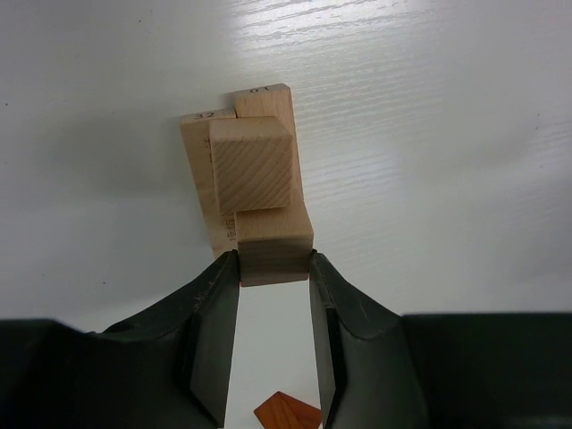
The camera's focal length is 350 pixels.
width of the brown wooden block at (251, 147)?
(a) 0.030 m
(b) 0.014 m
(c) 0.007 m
a

